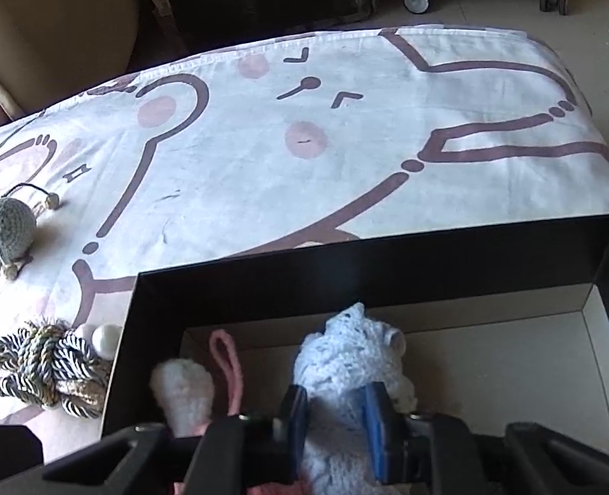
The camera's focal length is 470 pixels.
Operator: Find the depth of the point at column 275, row 333.
Robot: 216 millimeters
Operator: From where this photo was taken, how far away is the black box at column 368, row 271?
Robot: 180 millimeters
Operator: How far does the camera sit from the point at column 383, row 159?
Robot: 297 millimeters
Operator: 700 millimeters: is the point at column 102, row 198 farther than that from the camera?
Robot: no
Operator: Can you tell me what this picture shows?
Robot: A robot gripper reaches toward a pale knitted item in an open black box, which also holds white and pink knitted pieces, on a surface covered with cartoon-print fabric.
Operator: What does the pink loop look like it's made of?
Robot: Yarn or soft cord
